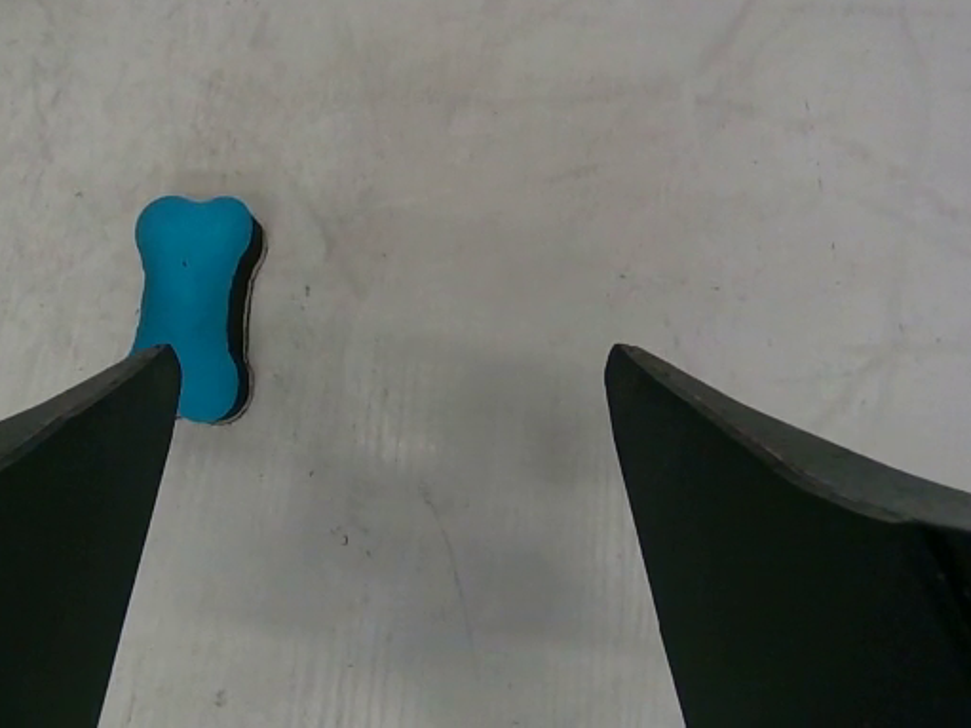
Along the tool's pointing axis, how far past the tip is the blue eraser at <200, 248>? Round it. 8 cm.
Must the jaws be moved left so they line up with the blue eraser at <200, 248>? Yep.
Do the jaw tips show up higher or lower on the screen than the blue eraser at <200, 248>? Lower.
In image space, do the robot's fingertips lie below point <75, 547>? Nope.
